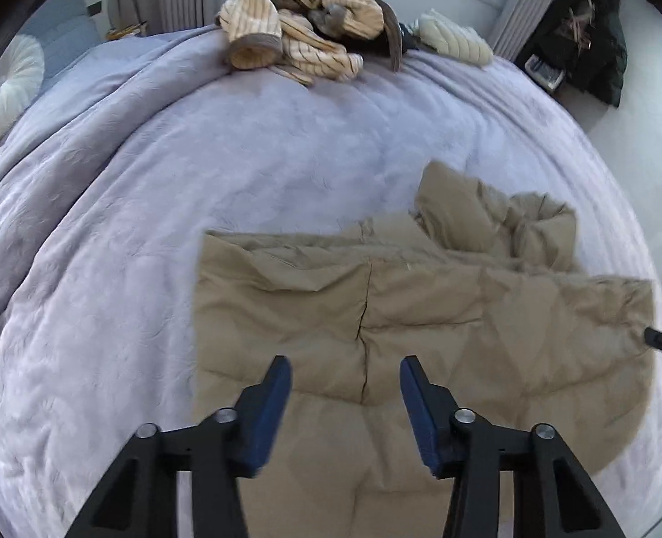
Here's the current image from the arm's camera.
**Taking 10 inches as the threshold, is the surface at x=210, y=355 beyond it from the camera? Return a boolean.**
false

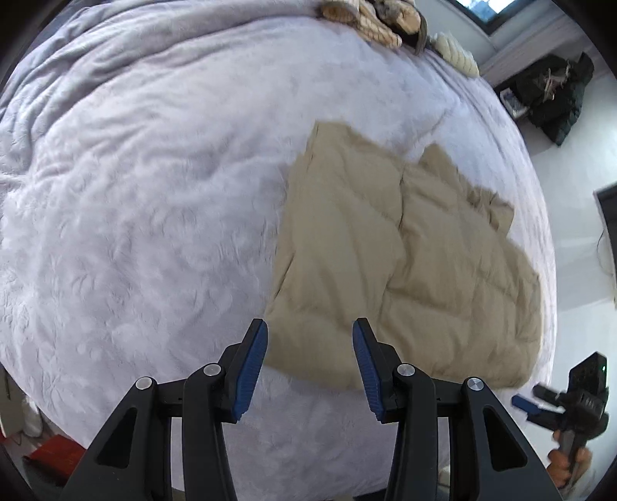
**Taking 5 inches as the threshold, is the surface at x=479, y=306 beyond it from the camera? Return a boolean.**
true

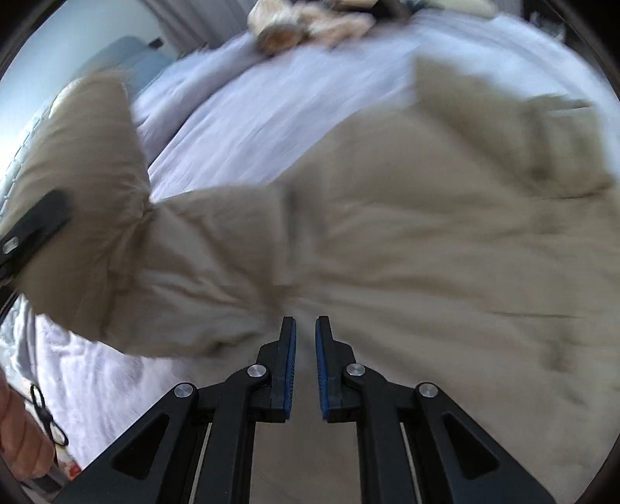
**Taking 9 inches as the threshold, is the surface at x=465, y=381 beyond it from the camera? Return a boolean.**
false

